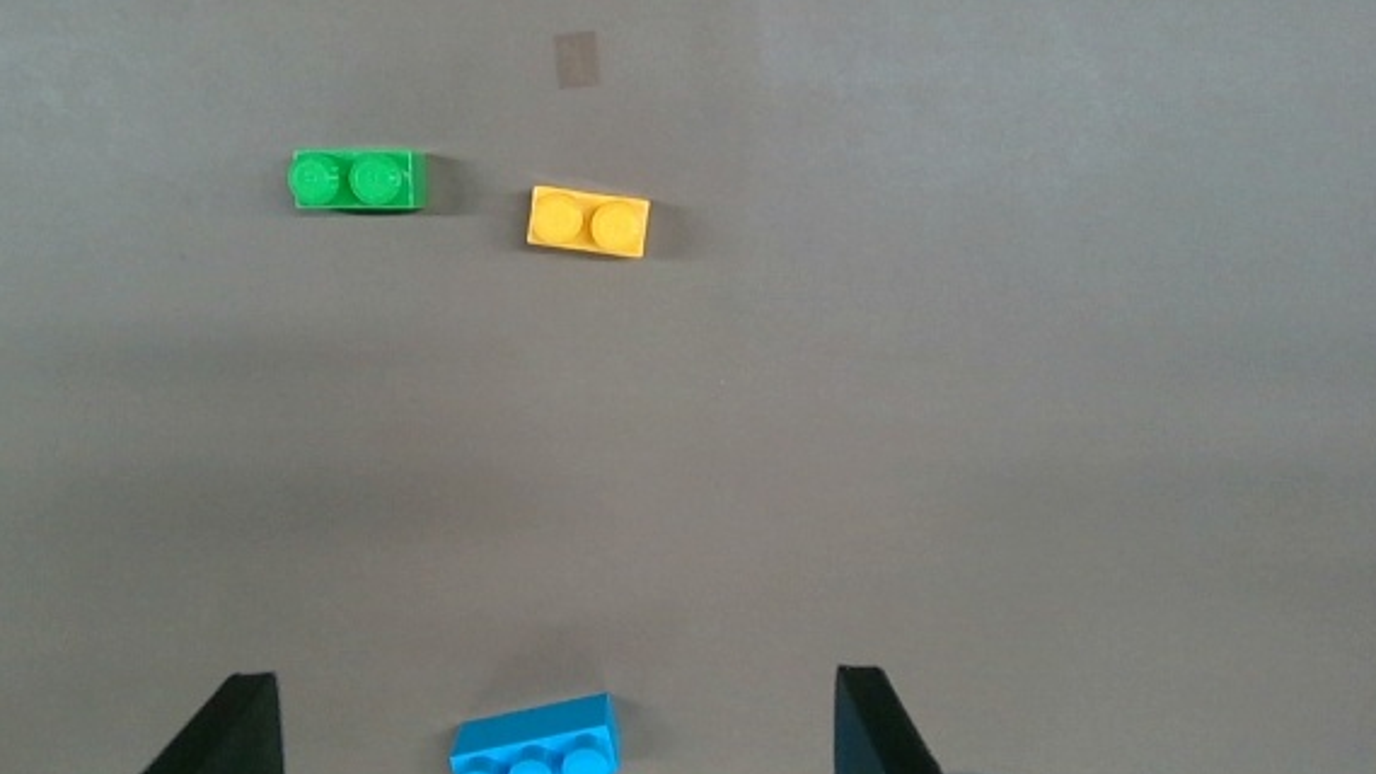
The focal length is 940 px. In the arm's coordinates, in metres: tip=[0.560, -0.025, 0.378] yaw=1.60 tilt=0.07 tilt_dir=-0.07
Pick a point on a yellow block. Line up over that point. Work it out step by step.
Yellow block: at (591, 223)
Spot straight below the gripper: (608, 337)
Gap right in the picture ≈ -0.007 m
Gap up in the picture ≈ 0.068 m
Picture right, in the arm's axes = (cos(yaw), sin(yaw)) = (cos(1.60), sin(1.60)) = (-0.029, 1.000)
Picture up, in the arm's axes = (-sin(yaw), cos(yaw)) = (-1.000, -0.029)
Move = gap right × picture right + gap up × picture up = -0.007 × (-0.029, 1.000) + 0.068 × (-1.000, -0.029) = (-0.068, -0.009) m
Goal = tip + move = (0.560, -0.025) + (-0.068, -0.009) = (0.492, -0.034) m
Length of the move = √((-0.068)² + (-0.009)²) = 0.069 m
Lined up already (within 0.02 m)? 0.069 ≥ 0.02, so no
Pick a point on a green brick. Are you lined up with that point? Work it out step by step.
Green brick: at (327, 177)
Spot straight below the gripper: (608, 337)
Gap right in the picture ≈ -0.140 m
Gap up in the picture ≈ 0.094 m
Picture right, in the arm's axes = (cos(yaw), sin(yaw)) = (cos(1.60), sin(1.60)) = (-0.029, 1.000)
Picture up, in the arm's axes = (-sin(yaw), cos(yaw)) = (-1.000, -0.029)
Move = gap right × picture right + gap up × picture up = -0.140 × (-0.029, 1.000) + 0.094 × (-1.000, -0.029) = (-0.090, -0.143) m
Goal = tip + move = (0.560, -0.025) + (-0.090, -0.143) = (0.470, -0.168) m
Length of the move = √((-0.090)² + (-0.143)²) = 0.169 m
Lined up (within 0.02 m)? 0.169 ≥ 0.02, so no
